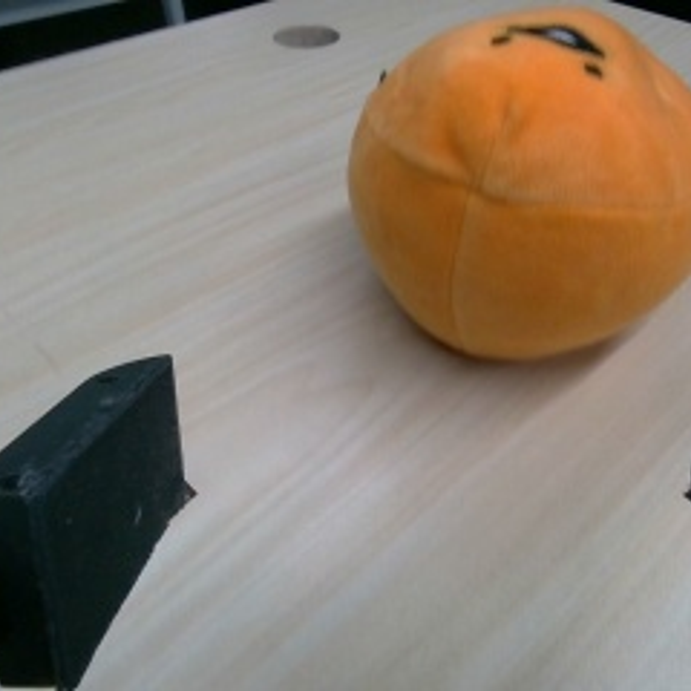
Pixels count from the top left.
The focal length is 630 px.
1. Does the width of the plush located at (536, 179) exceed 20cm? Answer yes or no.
No.
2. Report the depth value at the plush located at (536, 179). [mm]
~163mm.
